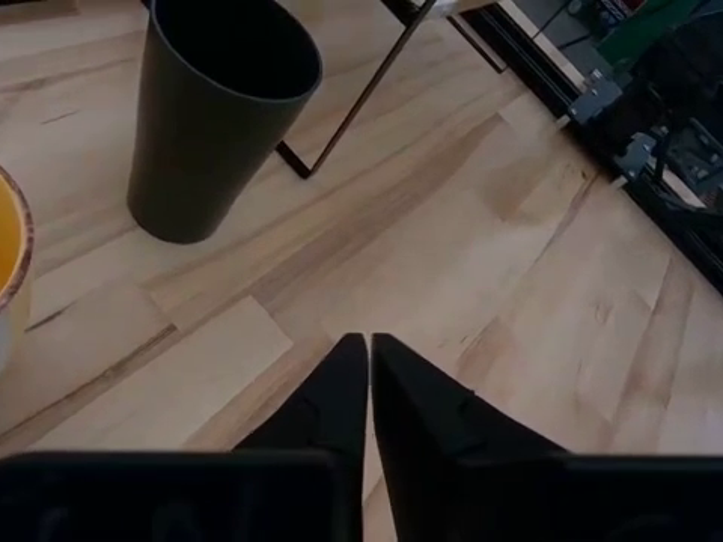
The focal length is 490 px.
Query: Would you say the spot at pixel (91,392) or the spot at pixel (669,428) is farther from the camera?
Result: the spot at pixel (669,428)
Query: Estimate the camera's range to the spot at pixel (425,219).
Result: about 41.7 cm
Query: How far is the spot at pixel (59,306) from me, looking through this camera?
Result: about 23.3 cm
